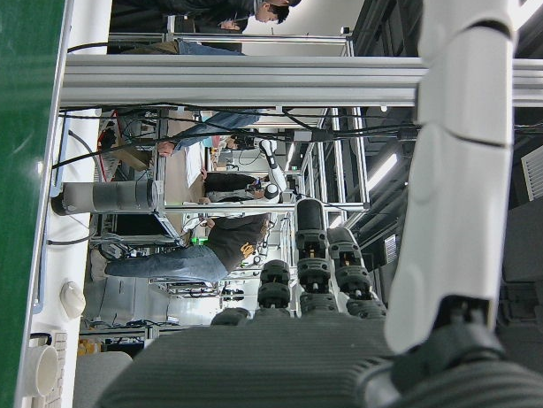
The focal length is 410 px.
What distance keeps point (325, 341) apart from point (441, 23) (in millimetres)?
70

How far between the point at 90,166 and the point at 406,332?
114.0cm

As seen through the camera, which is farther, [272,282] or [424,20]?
[272,282]

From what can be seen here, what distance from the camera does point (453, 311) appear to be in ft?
0.229

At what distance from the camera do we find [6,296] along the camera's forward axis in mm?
269

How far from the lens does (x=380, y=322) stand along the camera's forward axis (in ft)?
0.335

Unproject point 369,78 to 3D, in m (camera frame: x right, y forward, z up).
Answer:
(0.126, 0.529, 0.162)

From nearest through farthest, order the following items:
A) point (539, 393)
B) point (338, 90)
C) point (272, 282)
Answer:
1. point (539, 393)
2. point (272, 282)
3. point (338, 90)

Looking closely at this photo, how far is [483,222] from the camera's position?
0.228 feet

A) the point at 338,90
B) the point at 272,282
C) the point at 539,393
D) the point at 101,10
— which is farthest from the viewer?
the point at 101,10

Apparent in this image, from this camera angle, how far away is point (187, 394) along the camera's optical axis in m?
0.078

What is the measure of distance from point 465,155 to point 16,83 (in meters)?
0.306

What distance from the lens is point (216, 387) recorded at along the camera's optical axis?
7.9 centimetres

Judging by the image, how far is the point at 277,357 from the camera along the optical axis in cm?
8.7

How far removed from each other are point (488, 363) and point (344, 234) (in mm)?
169

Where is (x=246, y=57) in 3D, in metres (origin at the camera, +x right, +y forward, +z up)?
(-0.033, 0.531, 0.190)

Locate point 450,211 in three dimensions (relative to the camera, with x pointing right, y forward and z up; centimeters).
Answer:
(3.1, 7.1, -0.1)

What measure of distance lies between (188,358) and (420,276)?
0.165 ft

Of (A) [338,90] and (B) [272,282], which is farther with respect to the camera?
(A) [338,90]

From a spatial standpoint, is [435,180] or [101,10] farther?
[101,10]

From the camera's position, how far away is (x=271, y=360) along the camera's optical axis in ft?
0.282

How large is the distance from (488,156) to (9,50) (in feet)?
1.004

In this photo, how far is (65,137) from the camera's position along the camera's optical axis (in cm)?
78.1
